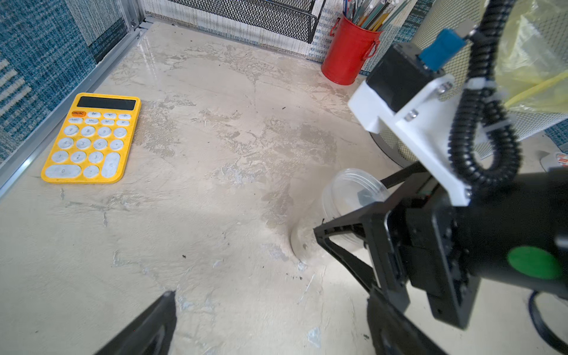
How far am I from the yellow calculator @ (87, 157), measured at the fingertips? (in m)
0.297 meters
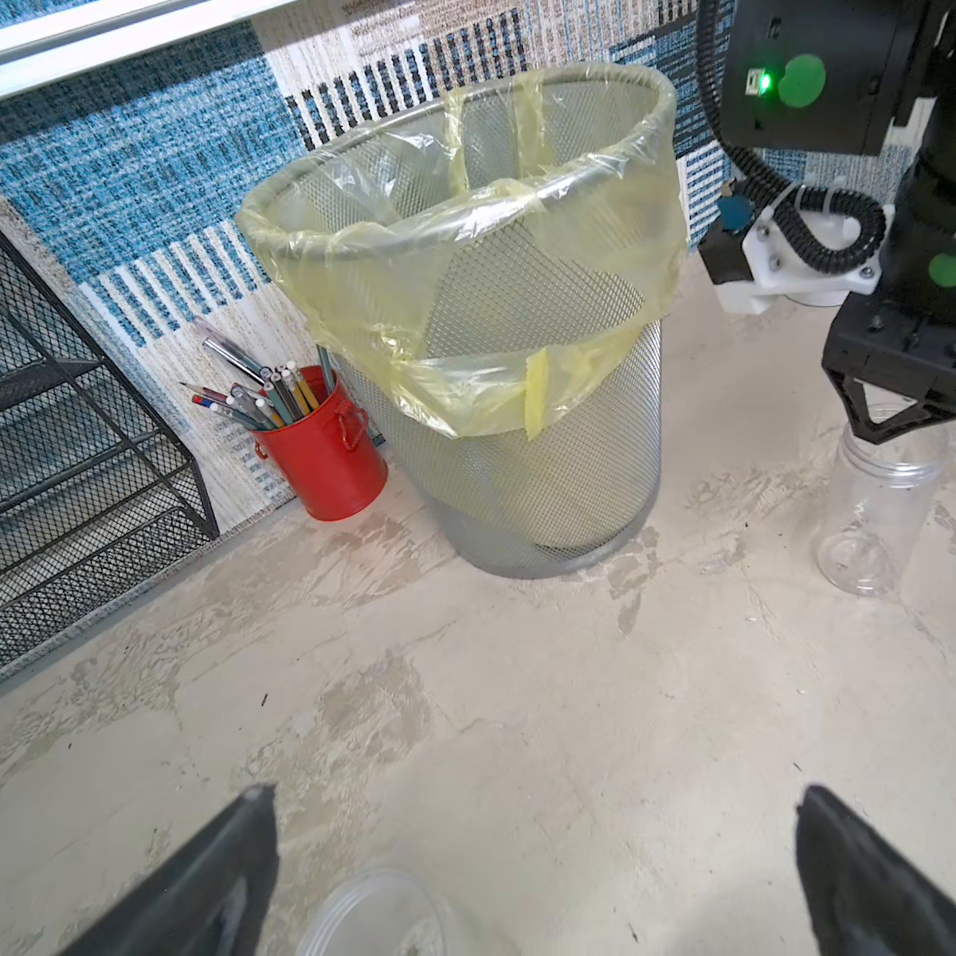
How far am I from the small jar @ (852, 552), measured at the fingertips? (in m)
0.338 meters
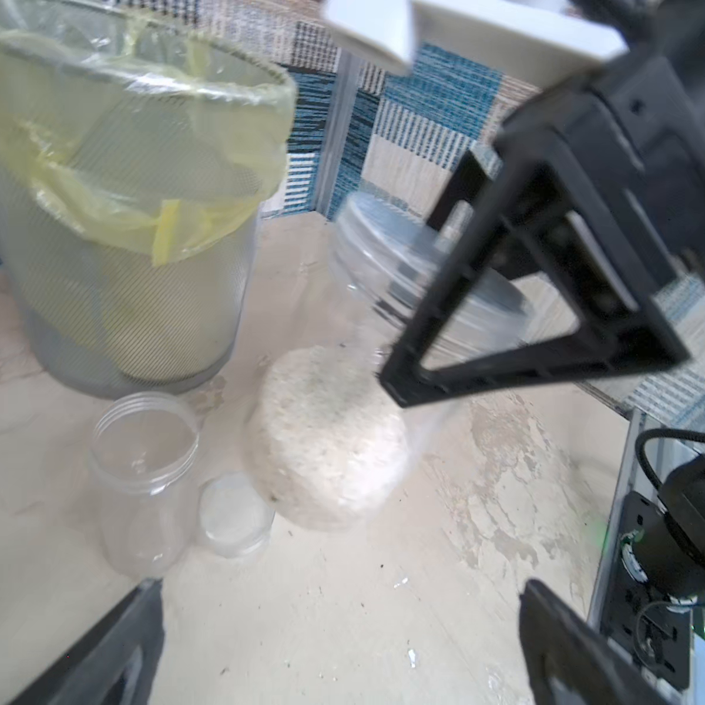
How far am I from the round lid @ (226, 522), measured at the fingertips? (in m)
0.266 meters
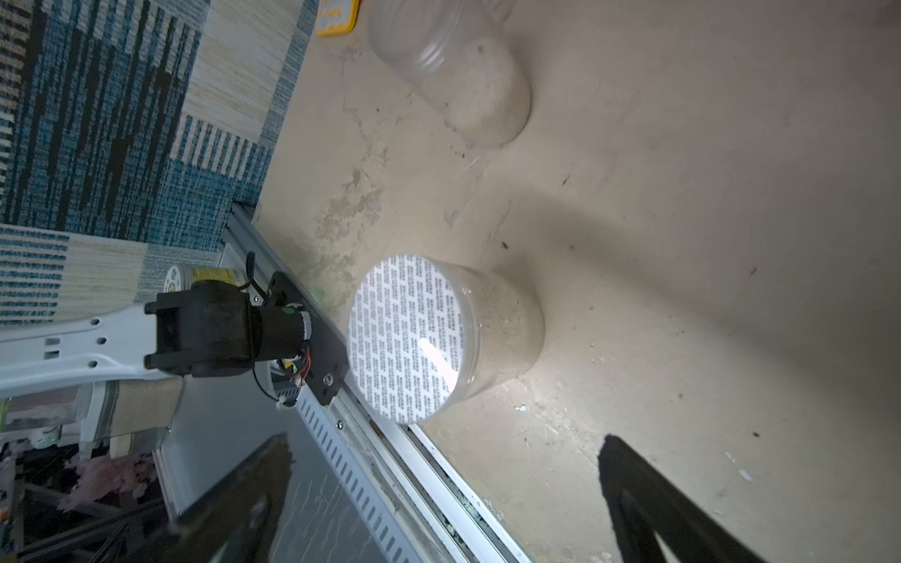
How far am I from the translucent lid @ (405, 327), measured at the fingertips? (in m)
0.078 meters
